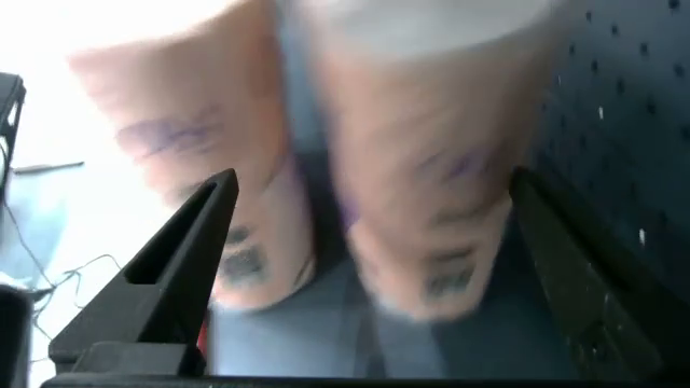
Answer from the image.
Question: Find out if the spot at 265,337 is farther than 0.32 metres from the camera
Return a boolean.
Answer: false

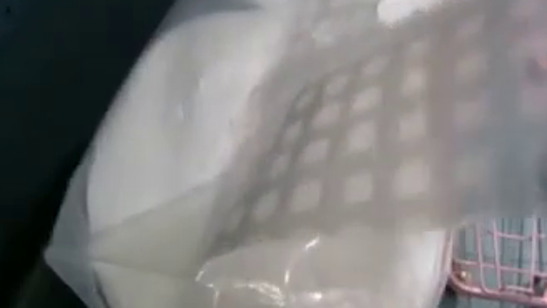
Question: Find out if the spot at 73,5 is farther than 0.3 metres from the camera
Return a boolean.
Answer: true

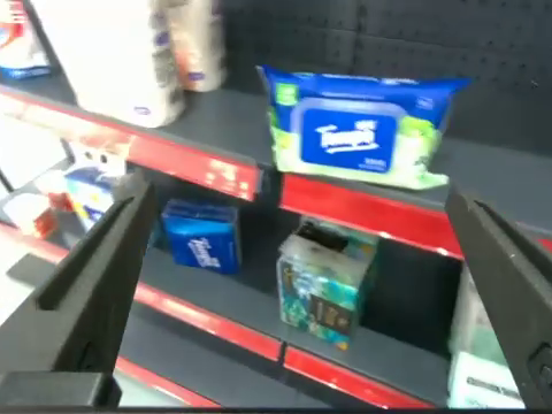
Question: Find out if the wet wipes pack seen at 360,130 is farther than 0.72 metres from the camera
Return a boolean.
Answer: false

